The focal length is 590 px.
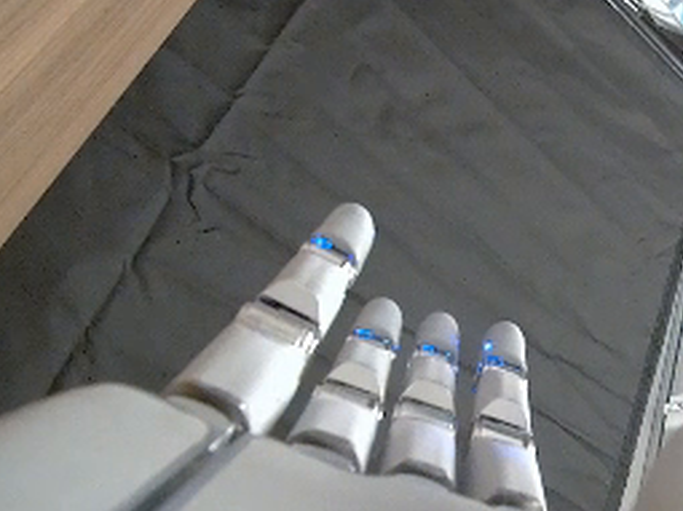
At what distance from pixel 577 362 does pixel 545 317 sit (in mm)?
93

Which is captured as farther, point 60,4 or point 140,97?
point 140,97

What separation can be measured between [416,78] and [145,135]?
386mm

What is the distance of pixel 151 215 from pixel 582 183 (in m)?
0.686

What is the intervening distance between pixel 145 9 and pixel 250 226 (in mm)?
240

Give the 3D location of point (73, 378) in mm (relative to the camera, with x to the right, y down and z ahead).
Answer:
(-242, 115, 671)

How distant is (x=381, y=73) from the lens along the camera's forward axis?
917 mm

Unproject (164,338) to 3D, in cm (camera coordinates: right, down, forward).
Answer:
(-17.4, 8.6, 71.3)

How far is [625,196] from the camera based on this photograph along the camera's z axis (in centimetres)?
104.9

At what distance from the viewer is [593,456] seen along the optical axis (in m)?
0.881

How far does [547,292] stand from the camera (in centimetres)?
94.0

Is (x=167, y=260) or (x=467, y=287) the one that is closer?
(x=167, y=260)

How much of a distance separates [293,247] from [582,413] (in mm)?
512

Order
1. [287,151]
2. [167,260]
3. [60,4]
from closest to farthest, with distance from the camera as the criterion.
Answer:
[60,4], [167,260], [287,151]

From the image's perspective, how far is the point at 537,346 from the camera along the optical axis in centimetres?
90.7

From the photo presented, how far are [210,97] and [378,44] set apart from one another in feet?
0.864

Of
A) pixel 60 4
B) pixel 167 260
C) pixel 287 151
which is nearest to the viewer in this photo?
pixel 60 4

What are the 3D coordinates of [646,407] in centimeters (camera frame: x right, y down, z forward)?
(55.8, 25.9, 98.3)

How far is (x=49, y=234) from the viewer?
27.42 inches

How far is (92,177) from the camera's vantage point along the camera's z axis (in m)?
0.726

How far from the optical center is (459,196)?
929mm

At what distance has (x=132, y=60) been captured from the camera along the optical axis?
0.651m
